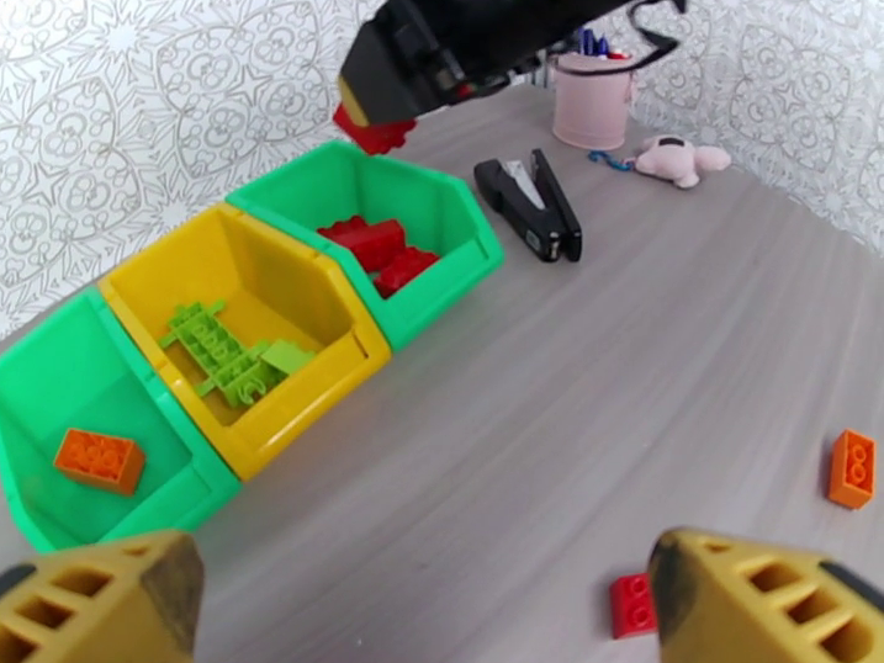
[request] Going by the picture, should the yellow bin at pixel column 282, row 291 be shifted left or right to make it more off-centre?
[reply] left
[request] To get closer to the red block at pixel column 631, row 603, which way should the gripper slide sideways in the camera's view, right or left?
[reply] right
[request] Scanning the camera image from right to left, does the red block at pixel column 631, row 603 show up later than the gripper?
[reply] no
